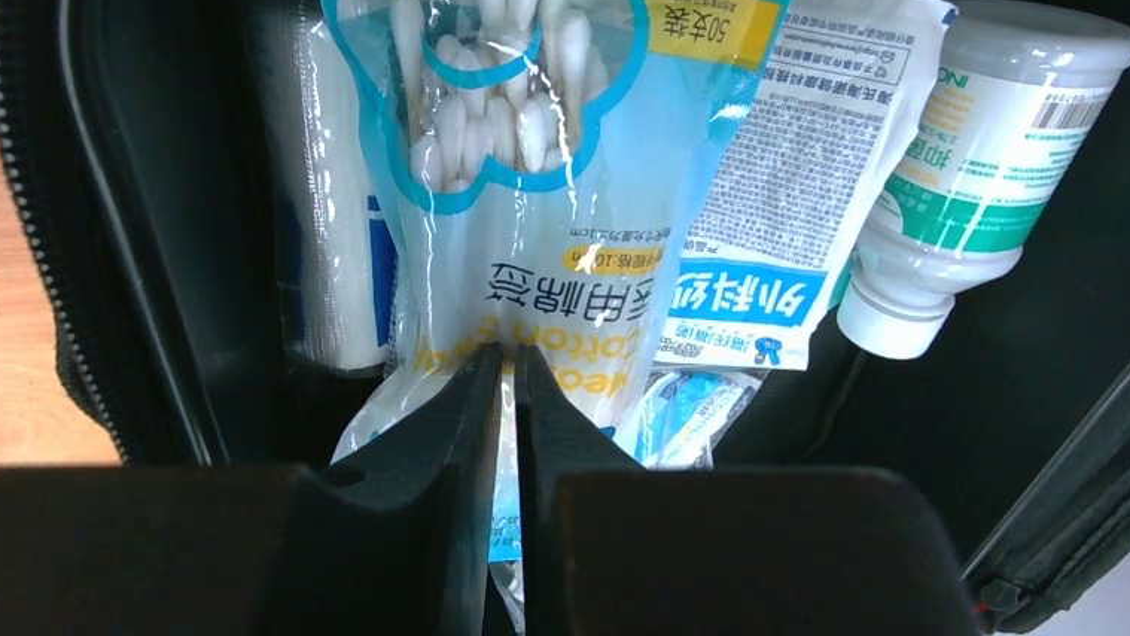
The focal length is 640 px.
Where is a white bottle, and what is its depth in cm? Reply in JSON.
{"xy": [981, 145], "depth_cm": 15.2}
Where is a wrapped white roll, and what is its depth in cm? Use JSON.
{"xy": [332, 219], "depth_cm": 13.2}
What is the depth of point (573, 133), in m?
0.12
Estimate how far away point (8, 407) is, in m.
0.18
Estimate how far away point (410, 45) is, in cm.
11.1
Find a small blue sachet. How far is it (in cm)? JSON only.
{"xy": [690, 405], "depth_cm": 20.9}
